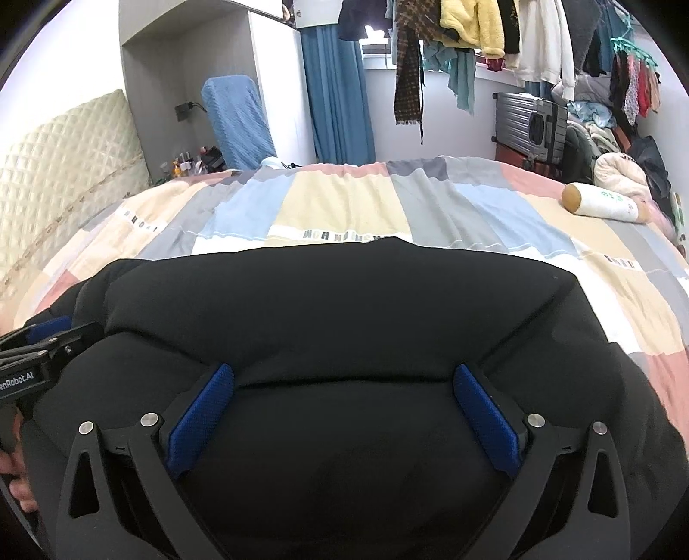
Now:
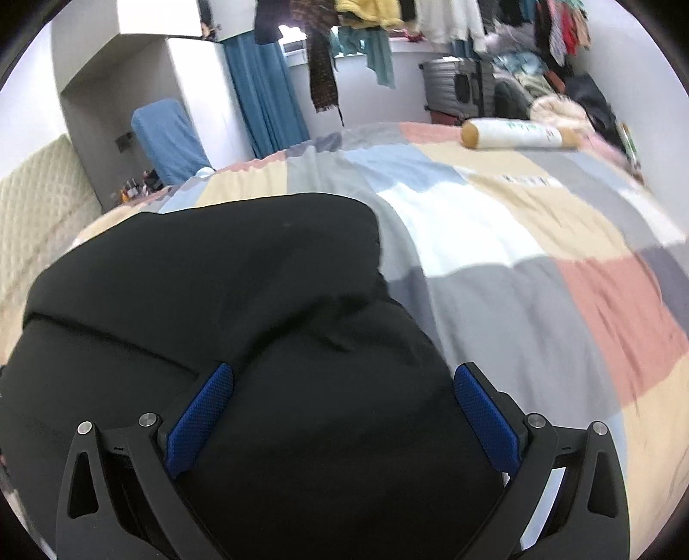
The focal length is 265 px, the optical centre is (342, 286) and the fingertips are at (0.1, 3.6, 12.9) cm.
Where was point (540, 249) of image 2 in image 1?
[636, 344]
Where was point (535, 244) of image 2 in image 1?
[634, 339]
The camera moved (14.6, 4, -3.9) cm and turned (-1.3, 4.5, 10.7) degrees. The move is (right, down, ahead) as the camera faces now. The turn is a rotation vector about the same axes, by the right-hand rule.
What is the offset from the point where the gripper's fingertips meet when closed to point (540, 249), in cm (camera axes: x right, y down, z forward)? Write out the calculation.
Match in image 1: (636, 344)
Lens distortion: too large to triangulate
Estimated depth ~ 23.1 cm
Right of the camera ~ 22.0 cm
Down from the camera ~ -4.1 cm
Offset = (right, down, depth) - fingertips = (22.0, -4.1, 23.1) - (0.1, 3.6, 12.9) = (21.9, -7.7, 10.2) cm
Would closing now pinch that exact spot? no
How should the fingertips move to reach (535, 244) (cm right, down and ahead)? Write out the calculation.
Match in image 1: (634, 339)
Lens distortion: too large to triangulate
Estimated depth ~ 23.7 cm
Right of the camera ~ 21.8 cm
Down from the camera ~ -4.7 cm
Offset = (right, down, depth) - fingertips = (21.8, -4.7, 23.7) - (0.1, 3.6, 12.9) = (21.7, -8.3, 10.8) cm
Would closing now pinch that exact spot? no
